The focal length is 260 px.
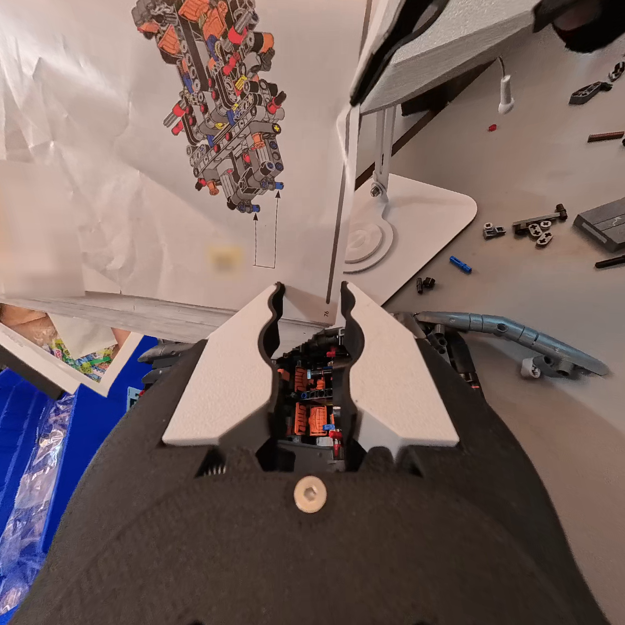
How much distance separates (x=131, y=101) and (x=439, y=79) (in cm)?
14.6

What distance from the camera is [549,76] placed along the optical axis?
1.066 ft

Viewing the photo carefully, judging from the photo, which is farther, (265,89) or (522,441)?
(522,441)

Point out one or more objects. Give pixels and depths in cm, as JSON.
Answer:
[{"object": "blue bin", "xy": [30, 439], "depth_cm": 36.5}, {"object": "instruction booklet", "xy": [202, 169], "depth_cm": 14.0}, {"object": "dark lego model", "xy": [311, 399], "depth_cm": 21.4}, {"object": "black connector", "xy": [425, 283], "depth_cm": 25.6}, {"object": "blue pin", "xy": [460, 264], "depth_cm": 25.1}]

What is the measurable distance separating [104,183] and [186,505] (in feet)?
0.565

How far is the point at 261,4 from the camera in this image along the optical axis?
0.379 ft

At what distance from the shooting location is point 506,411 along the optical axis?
18.7cm

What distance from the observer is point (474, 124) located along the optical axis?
343mm

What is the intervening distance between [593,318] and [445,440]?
21.6 centimetres

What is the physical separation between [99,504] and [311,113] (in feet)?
0.529

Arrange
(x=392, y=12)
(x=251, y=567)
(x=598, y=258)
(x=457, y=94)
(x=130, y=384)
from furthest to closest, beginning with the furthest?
1. (x=457, y=94)
2. (x=130, y=384)
3. (x=598, y=258)
4. (x=392, y=12)
5. (x=251, y=567)

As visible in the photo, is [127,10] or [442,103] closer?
[127,10]

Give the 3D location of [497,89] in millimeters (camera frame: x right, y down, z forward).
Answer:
(251, -302, 355)

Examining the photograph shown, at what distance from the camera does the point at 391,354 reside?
87mm

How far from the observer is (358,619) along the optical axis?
36mm

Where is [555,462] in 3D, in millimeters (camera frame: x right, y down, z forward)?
(152, 94, 164)

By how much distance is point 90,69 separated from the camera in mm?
131

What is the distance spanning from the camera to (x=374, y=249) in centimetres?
30.0
